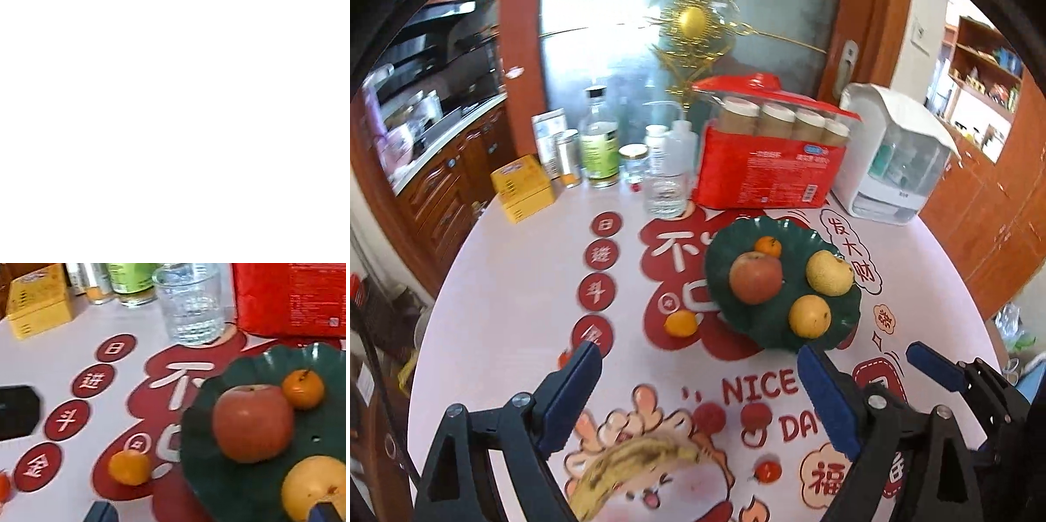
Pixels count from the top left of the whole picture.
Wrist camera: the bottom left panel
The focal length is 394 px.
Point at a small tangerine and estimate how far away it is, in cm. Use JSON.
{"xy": [303, 389], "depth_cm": 34.9}
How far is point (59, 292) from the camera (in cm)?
56.3
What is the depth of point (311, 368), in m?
0.397
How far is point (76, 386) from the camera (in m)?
0.453
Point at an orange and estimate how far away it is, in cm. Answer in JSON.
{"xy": [318, 490], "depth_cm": 25.1}
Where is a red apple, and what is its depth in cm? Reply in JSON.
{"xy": [253, 422], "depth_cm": 30.2}
